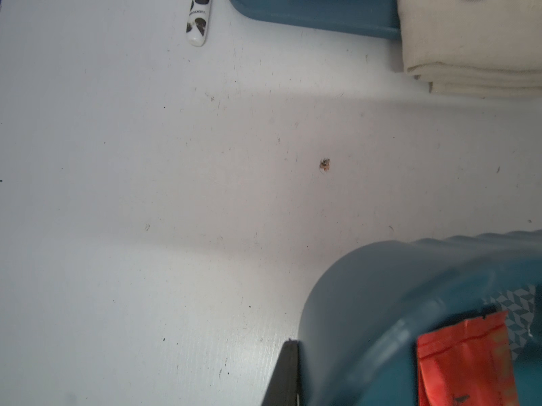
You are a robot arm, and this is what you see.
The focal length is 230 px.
the surface at (162, 135) observed depth ... 21.8 centimeters
camera-to-surface at (18, 239) distance ... 22.4 centimeters
farther from lens, the surface at (15, 68) or the surface at (273, 218) ... the surface at (15, 68)
the surface at (263, 136)–the surface at (18, 239) distance ... 25.0 centimeters
distance camera to the surface at (240, 39) ... 21.8 centimeters
the surface at (417, 73) distance from lens ... 17.4 centimeters
